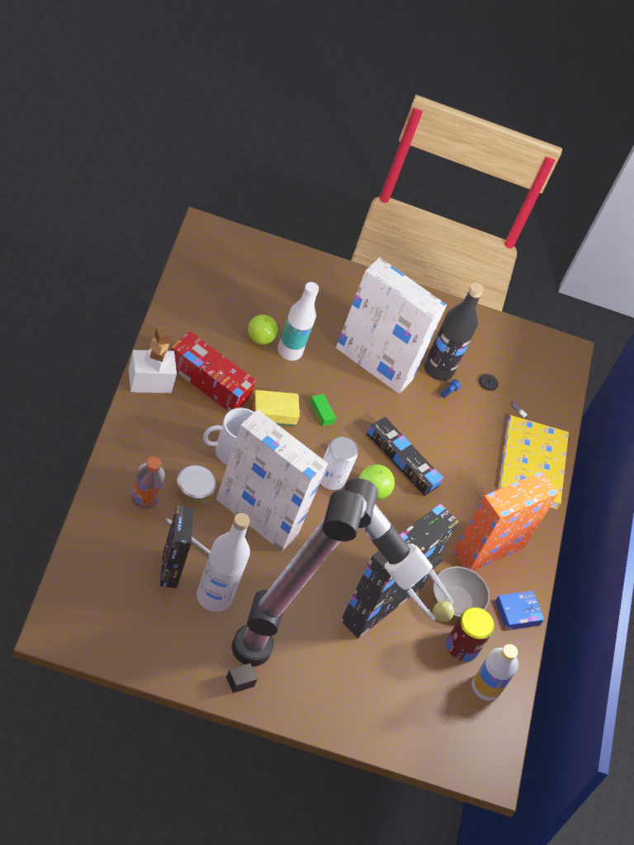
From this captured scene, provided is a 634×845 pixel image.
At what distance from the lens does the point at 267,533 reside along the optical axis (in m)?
3.67

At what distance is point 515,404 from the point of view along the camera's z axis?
13.289ft

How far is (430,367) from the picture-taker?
4.04 m

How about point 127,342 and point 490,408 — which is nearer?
point 490,408

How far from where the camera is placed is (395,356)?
392.8 centimetres

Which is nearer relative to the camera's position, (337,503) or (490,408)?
(337,503)

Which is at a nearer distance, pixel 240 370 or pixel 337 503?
pixel 337 503

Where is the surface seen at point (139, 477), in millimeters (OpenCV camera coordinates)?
(-370, 115, 3588)

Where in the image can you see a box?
(212,372)

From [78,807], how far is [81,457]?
101.5 centimetres

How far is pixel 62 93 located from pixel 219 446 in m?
2.14

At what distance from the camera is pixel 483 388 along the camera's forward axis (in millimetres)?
4068

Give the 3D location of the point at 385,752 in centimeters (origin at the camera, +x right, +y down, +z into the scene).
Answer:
(13.7, 66.4, 345.7)

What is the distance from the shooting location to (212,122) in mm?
5571

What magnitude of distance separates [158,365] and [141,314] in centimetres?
129.3

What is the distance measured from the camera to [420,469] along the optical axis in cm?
384.1

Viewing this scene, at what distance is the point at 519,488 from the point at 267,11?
285.9cm

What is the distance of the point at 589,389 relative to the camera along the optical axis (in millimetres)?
5273
